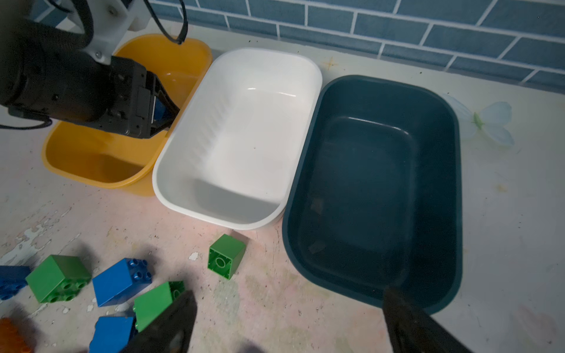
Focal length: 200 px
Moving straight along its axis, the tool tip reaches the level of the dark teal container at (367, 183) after 18.2 cm.
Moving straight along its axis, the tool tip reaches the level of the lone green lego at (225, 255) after 10.6 cm.
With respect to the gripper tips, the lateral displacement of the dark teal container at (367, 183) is 11.3 cm right.
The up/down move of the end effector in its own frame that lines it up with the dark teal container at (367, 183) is 3.5 cm down.
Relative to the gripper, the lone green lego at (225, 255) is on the left.
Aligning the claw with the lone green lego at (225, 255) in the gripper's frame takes 6.7 cm left and 8.2 cm down.
